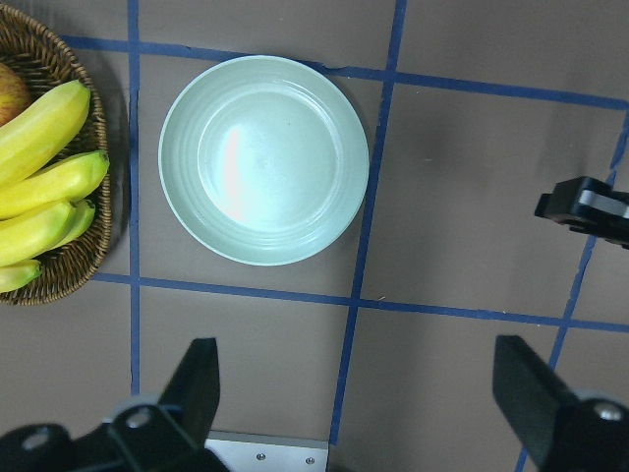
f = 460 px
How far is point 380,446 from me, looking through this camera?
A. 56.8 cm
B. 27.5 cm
A
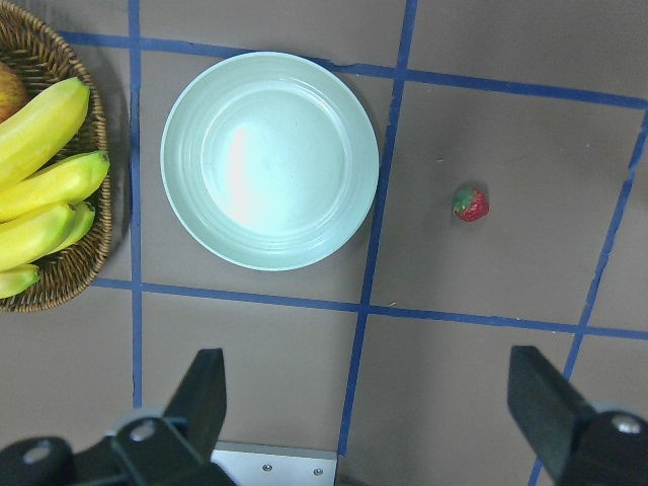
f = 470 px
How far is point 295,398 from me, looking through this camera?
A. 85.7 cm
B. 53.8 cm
B
